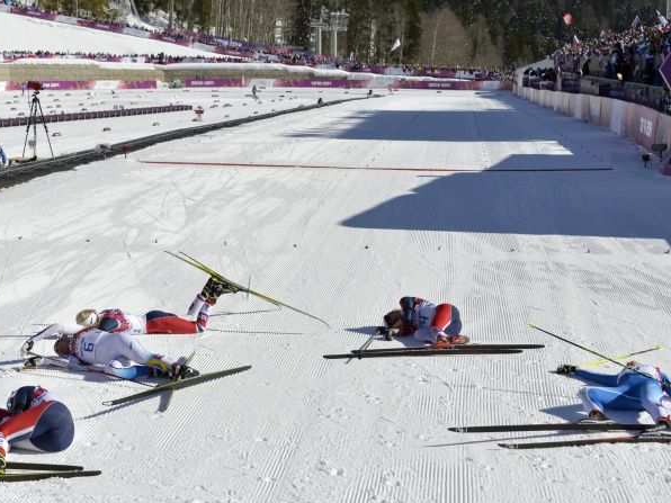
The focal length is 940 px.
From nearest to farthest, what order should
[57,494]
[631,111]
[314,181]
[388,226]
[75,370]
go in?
[57,494] < [75,370] < [388,226] < [314,181] < [631,111]

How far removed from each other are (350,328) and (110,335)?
2636 millimetres

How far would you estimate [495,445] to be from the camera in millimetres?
6523

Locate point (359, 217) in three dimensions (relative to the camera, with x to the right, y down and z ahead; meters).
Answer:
(0.42, -0.59, 16.51)

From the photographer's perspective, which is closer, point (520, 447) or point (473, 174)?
point (520, 447)

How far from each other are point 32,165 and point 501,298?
1493 cm

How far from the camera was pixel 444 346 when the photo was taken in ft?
28.5

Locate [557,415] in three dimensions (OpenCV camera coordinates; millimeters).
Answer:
(1672, 1236, 7092)

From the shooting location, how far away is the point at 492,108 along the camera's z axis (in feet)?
172

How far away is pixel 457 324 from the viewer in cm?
898

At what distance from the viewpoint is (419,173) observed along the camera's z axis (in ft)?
74.2

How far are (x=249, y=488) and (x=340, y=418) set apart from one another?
1393 millimetres

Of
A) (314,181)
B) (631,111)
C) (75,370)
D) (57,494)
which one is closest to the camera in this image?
(57,494)

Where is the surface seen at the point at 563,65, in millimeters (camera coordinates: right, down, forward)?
(15179, -12370, 62814)

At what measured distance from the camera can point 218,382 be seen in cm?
790

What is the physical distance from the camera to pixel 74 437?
21.9 feet

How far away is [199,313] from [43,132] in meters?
26.0

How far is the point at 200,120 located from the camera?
3982 cm

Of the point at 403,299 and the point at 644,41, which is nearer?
the point at 403,299

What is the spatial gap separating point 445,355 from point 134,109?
3750cm

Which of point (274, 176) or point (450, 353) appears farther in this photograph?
point (274, 176)

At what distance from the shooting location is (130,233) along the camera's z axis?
14773mm

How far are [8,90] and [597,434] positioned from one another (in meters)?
60.4
